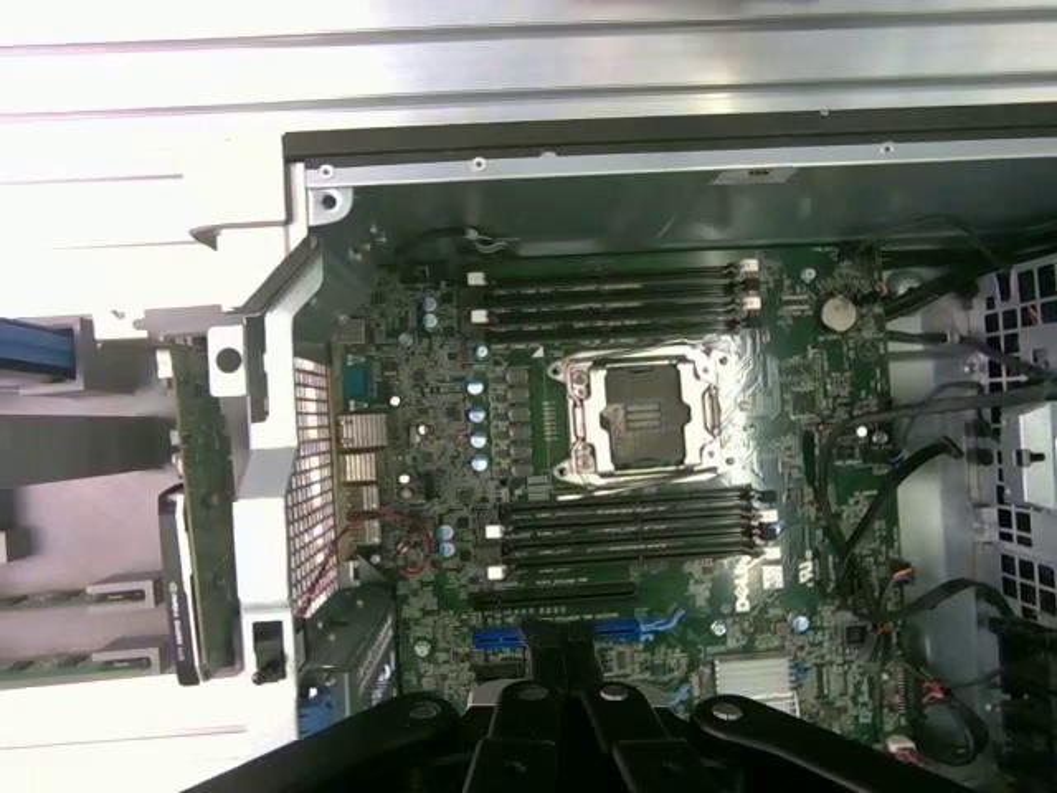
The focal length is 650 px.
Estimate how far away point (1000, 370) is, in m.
0.366
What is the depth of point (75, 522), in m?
0.363
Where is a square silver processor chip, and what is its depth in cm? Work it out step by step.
Location: (644, 405)
Edge pixels: (640, 348), (651, 480)
Size in pixels = √((651 - 640)² + (480 - 348)²) = 132 px
True size ≈ 7.3 cm
Distance from the camera = focal length × true size / size in pixels = 650 × 7.3 / 132 = 35.9 cm
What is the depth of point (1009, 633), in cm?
34.8
